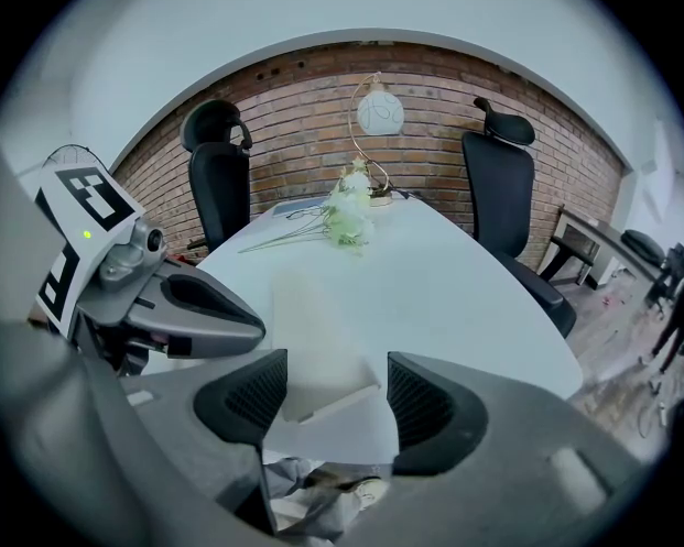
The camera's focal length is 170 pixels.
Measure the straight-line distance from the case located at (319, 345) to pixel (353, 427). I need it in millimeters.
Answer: 74 millimeters.
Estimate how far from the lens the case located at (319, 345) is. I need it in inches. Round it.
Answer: 6 inches.
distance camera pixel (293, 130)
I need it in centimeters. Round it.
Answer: 59 centimeters.
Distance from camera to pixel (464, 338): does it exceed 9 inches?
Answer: No.
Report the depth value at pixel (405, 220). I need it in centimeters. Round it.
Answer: 38 centimeters.
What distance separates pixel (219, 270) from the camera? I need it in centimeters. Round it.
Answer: 28 centimeters.
